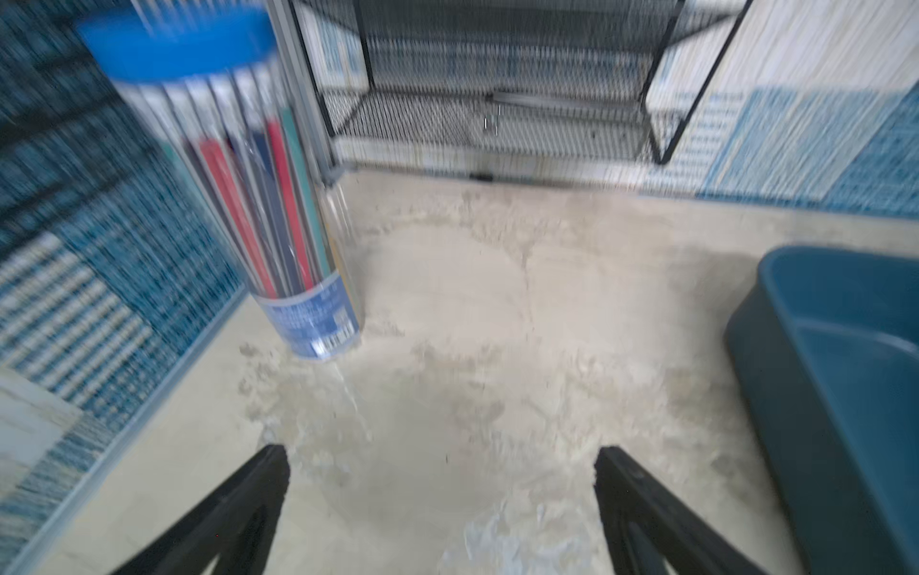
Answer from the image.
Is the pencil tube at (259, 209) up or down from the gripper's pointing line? up
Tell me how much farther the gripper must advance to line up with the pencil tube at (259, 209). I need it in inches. 3.7 inches
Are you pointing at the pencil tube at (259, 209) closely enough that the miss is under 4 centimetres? no
